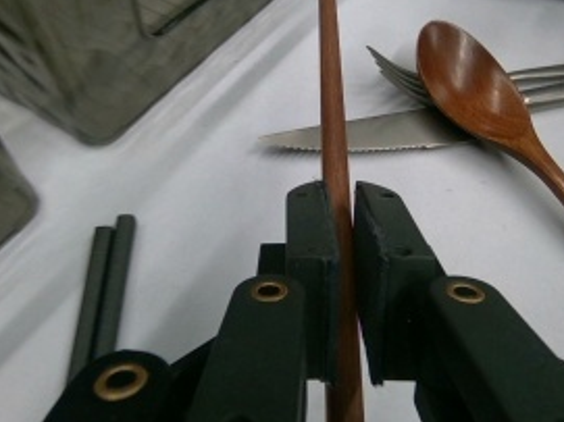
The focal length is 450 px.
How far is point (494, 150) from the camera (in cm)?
20.0
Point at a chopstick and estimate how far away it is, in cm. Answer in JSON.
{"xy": [96, 337], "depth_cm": 14.0}
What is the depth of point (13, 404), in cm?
12.9
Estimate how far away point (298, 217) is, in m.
0.086
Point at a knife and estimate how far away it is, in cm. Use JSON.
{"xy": [415, 129], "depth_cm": 19.6}
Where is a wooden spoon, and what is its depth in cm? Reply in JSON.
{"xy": [473, 90], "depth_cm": 19.4}
